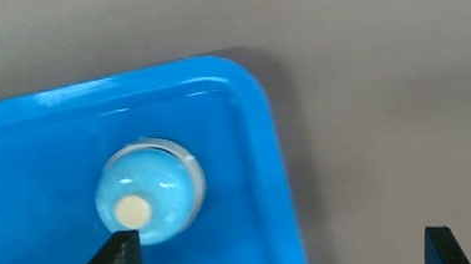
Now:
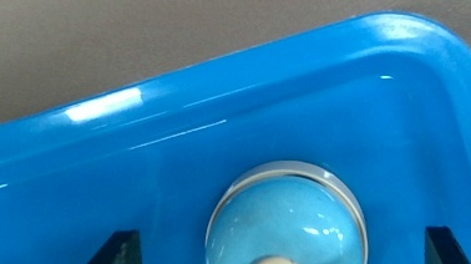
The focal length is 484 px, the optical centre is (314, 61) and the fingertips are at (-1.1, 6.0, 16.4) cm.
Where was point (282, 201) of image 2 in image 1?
[143, 164]
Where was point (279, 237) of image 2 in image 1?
[137, 185]
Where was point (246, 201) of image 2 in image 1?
[124, 161]
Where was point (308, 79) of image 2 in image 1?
[163, 91]
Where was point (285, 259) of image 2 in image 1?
[139, 197]
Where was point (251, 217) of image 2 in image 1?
[123, 172]
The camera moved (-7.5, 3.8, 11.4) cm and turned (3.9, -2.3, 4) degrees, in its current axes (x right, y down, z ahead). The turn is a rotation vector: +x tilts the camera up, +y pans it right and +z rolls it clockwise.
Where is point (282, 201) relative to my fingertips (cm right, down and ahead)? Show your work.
Same point in image 1: (143, 164)
Lens distortion: small
With the camera's turn undone = (143, 164) rotated by (-3.9, 2.3, -4) degrees = (170, 209)
Shift in x = 170 - 282 = -112 px
Pixels from centre = 170 - 314 = -144 px
Depth = (focal length * move right - pixels from centre * move ahead) / shift = (484 * (-7.5) - (-144) * 11.4) / (-112) = (-3630 - (-1641.6)) / (-112) = -1988.4 / (-112) = 17.8 cm
Right of the camera = (x - centre x) * depth / focal length = (282 - 314) * 17.8 / 484 = -1.2 cm
Down from the camera = (y - centre y) * depth / focal length = (201 - 61) * 17.8 / 484 = 5.1 cm
From the fingertips = (right, down, depth) - fingertips = (-1.2, 5.1, 17.8) - (-1.1, 6.0, 16.4) = (-0.1, -0.9, 1.4) cm
Between the fingers? no
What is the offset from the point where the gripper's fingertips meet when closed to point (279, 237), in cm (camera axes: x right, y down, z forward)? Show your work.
Same point in image 1: (137, 185)
Lens distortion: small
With the camera's turn undone = (137, 185) rotated by (-3.9, 2.3, -4) degrees = (166, 230)
Shift in x = 166 - 279 = -113 px
Pixels from centre = 166 - 314 = -148 px
Depth = (focal length * move right - pixels from centre * move ahead) / shift = (484 * (-7.5) - (-148) * 11.4) / (-113) = (-3630 - (-1687.2)) / (-113) = -1942.8 / (-113) = 17.2 cm
Right of the camera = (x - centre x) * depth / focal length = (279 - 314) * 17.2 / 484 = -1.2 cm
Down from the camera = (y - centre y) * depth / focal length = (237 - 61) * 17.2 / 484 = 6.3 cm
From the fingertips = (right, down, depth) - fingertips = (-1.2, 6.3, 17.2) - (-1.1, 6.0, 16.4) = (-0.1, 0.3, 0.8) cm
Between the fingers? maybe
